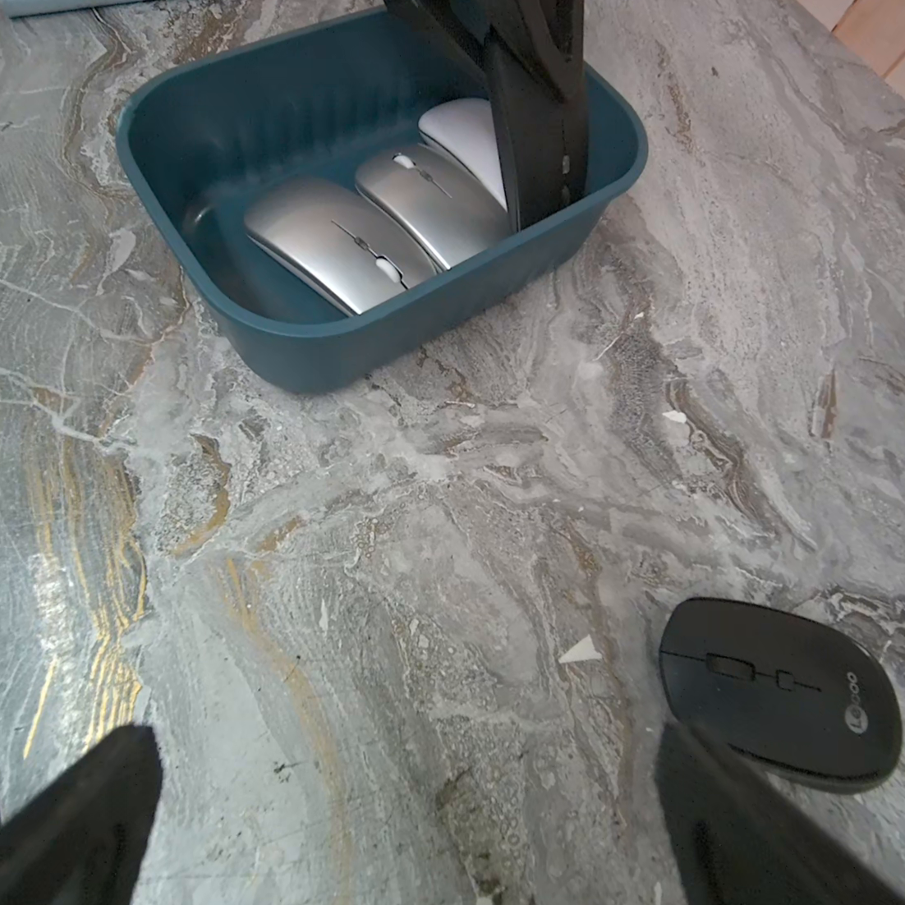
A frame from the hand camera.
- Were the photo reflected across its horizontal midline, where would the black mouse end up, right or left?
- right
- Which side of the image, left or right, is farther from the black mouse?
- left
